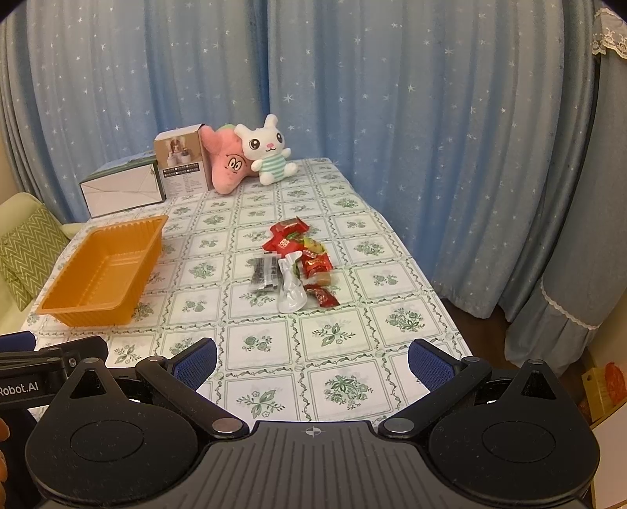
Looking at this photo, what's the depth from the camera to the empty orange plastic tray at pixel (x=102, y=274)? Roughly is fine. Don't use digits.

fifty-one centimetres

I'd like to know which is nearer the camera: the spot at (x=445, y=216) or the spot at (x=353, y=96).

the spot at (x=353, y=96)

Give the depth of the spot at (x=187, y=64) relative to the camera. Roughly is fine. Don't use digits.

seventy-eight centimetres

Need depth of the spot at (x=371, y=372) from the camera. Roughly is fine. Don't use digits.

thirty-four centimetres

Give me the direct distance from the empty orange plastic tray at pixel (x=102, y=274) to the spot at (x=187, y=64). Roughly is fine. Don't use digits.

seventy-nine centimetres

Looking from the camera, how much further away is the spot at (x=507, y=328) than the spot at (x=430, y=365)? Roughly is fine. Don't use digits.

one hundred sixteen centimetres

